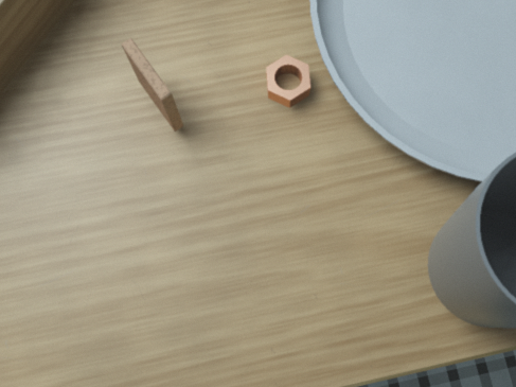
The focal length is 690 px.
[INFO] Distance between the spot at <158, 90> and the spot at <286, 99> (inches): 3.2
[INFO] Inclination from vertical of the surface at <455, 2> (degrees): 90
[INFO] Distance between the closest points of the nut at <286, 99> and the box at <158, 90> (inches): 2.1
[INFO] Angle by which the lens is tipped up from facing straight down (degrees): 14
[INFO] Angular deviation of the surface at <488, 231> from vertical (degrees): 90
